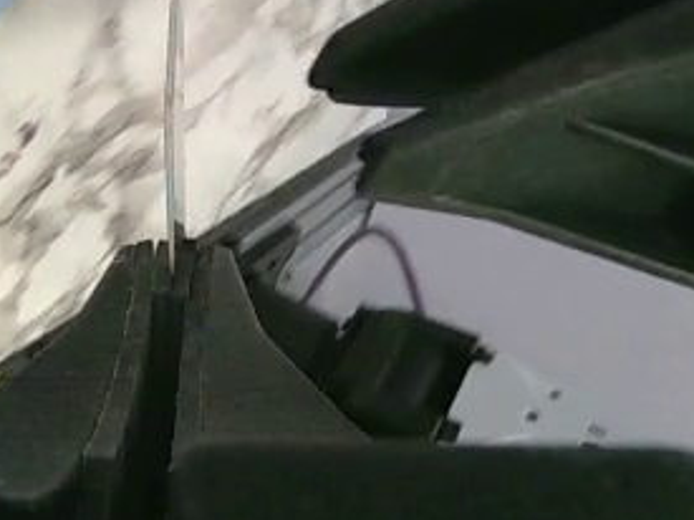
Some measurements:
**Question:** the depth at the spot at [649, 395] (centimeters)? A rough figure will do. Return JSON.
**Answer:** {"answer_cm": 82}

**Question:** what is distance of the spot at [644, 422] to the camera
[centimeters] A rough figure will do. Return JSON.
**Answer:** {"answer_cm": 82}

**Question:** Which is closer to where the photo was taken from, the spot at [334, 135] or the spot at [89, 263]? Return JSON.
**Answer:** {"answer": "spot at [89, 263]"}

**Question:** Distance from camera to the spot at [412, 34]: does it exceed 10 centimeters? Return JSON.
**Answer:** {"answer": true}

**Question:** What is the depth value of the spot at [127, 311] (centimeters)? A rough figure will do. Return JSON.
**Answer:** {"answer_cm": 11}

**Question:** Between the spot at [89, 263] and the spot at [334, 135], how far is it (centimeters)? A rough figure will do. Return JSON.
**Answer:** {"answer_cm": 31}

